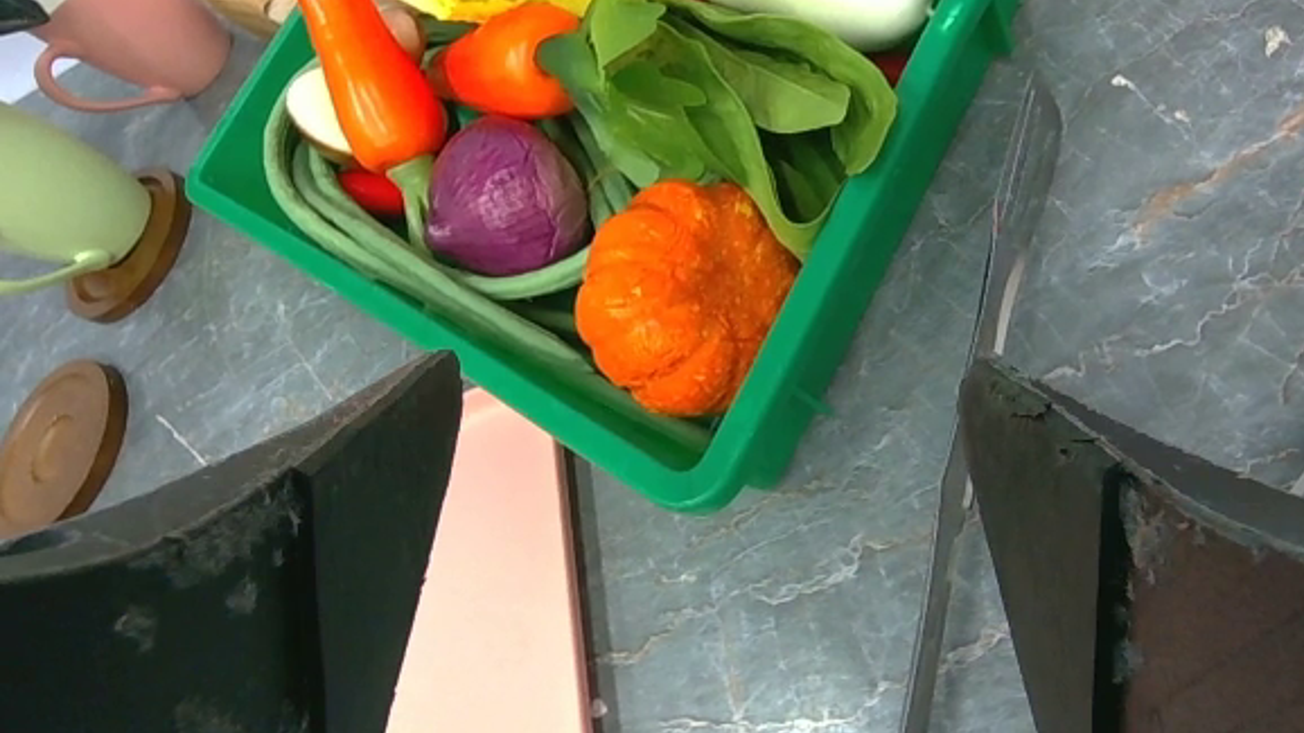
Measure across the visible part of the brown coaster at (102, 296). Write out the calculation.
Actual span ≈ 10.4 cm
Edges: (92, 320), (181, 179)
Apparent span = √((181 - 92)² + (320 - 179)²) = 167 px
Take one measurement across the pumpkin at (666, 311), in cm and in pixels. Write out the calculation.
Actual span ≈ 7.4 cm
Edges: (628, 389), (730, 185)
Apparent span = √((730 - 628)² + (389 - 185)²) = 228 px
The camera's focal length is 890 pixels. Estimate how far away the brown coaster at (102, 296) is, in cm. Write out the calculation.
Depth = focal length × actual span / apparent span = 890 × 10.4 / 167 = 55.4 cm
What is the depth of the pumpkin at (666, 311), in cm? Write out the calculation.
Depth = focal length × actual span / apparent span = 890 × 7.4 / 228 = 28.9 cm
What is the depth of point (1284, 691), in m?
0.067
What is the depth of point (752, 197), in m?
0.294
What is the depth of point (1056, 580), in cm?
10.9
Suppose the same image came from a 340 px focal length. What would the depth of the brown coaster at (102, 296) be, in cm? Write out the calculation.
Depth = focal length × actual span / apparent span = 340 × 10.4 / 167 = 21.2 cm
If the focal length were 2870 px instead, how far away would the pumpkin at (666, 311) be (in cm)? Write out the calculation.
Depth = focal length × actual span / apparent span = 2870 × 7.4 / 228 = 93.1 cm
